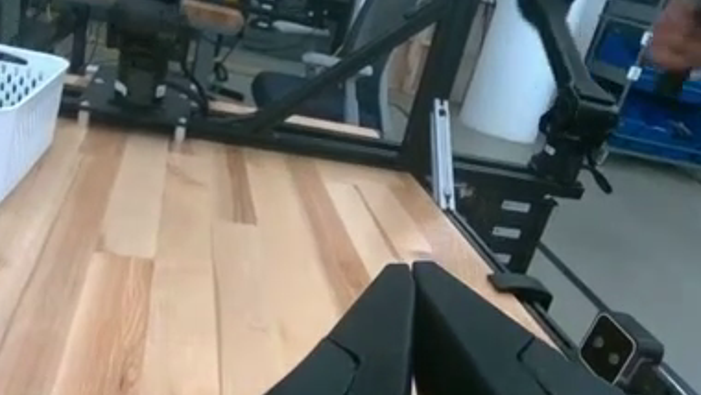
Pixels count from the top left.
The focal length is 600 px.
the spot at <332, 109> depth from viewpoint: 219.2 centimetres.
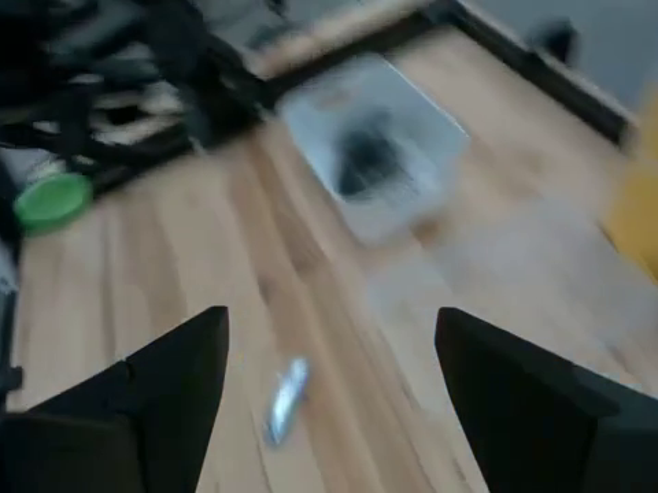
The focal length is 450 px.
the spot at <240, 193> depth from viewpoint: 58.0 centimetres.
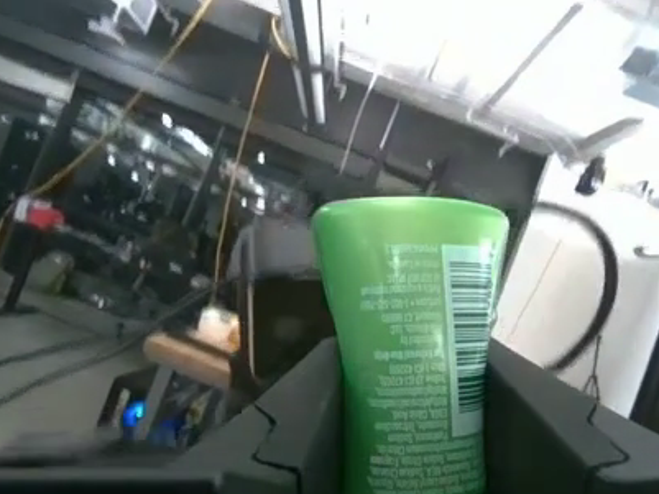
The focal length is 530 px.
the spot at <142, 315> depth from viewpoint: 443.8 centimetres.
